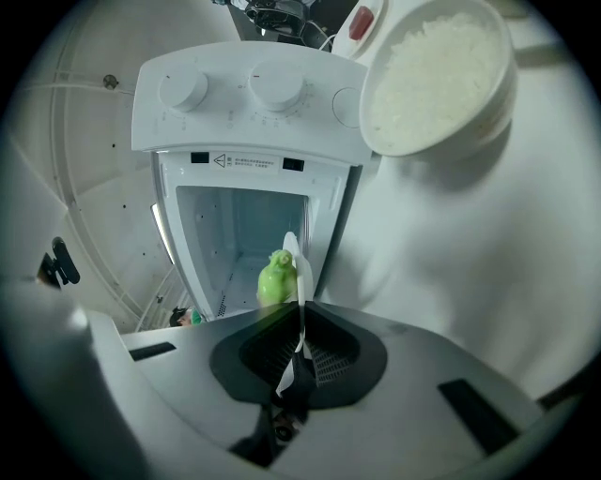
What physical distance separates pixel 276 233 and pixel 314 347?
1.266 feet

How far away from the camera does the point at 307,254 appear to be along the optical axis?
204mm

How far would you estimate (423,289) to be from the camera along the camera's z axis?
77 mm

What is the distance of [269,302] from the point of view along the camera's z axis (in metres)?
0.110

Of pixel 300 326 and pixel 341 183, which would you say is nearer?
pixel 300 326

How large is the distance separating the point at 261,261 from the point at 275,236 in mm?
100

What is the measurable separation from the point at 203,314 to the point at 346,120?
399 mm

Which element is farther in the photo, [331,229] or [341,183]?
[331,229]

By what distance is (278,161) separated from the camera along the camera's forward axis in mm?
136

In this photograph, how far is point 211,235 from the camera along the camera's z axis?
289 mm

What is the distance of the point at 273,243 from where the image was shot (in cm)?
46.9

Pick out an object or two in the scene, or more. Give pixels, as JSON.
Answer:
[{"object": "knobs", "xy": [278, 84]}]

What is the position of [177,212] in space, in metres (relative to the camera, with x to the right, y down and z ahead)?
(-0.157, -0.029, 0.142)

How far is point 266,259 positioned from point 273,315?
41.1 cm

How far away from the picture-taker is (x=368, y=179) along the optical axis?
0.481ft

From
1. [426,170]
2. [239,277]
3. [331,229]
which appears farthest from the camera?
[239,277]

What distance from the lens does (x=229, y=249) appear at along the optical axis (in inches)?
15.73

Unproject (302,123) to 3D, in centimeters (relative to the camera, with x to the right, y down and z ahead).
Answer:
(0.0, -8.9, 9.5)
